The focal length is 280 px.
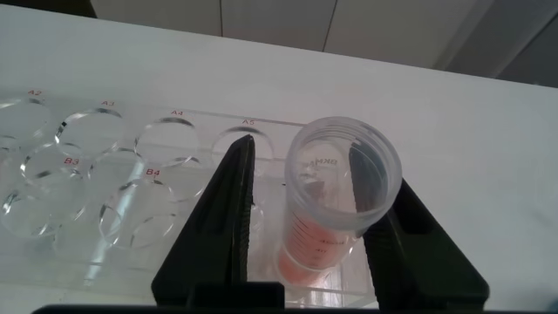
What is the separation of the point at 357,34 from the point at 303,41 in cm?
17.9

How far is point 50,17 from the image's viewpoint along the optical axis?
289 millimetres

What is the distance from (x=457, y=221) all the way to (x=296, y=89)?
16.5 cm

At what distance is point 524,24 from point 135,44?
35.68 inches

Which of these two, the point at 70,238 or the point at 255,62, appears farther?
the point at 255,62

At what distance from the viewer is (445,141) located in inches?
9.40

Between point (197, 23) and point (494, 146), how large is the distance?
35.25 inches

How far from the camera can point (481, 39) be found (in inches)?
28.65

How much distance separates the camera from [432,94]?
271 mm

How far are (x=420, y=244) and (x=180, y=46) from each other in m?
0.28

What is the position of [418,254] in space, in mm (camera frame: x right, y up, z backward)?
(38, -26, -73)

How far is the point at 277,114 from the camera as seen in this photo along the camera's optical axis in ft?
0.78

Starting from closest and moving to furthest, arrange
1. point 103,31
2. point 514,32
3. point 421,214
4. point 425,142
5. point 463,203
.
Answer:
point 421,214 → point 463,203 → point 425,142 → point 103,31 → point 514,32

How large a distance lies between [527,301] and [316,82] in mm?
217

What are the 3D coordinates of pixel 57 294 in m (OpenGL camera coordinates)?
(-0.117, -0.075, -0.151)

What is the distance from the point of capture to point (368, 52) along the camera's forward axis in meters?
0.89

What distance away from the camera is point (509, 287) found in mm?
174

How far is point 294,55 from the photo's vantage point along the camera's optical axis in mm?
286

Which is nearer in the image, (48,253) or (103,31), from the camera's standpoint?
(48,253)

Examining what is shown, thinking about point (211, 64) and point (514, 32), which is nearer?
point (211, 64)

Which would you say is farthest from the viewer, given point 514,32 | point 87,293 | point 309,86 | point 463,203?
point 514,32

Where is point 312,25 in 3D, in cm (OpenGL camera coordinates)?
(12.3, 41.4, -89.2)

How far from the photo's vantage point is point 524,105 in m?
0.27
